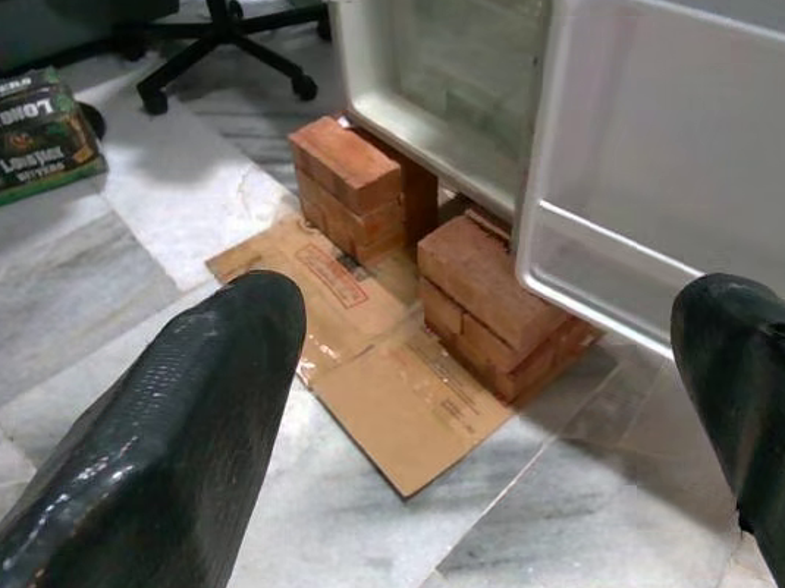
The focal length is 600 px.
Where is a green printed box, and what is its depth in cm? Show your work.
Position in the image: (37, 137)
Endpoints: (38, 69), (43, 191)
Apparent size = √((43 - 38)² + (191 - 69)²) = 122 px
Real size ≈ 25.1 cm
Depth = focal length × real size / apparent size = 600 × 25.1 / 122 = 123.4 cm
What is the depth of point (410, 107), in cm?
100.2
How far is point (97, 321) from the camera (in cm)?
100.8
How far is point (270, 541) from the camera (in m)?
0.781
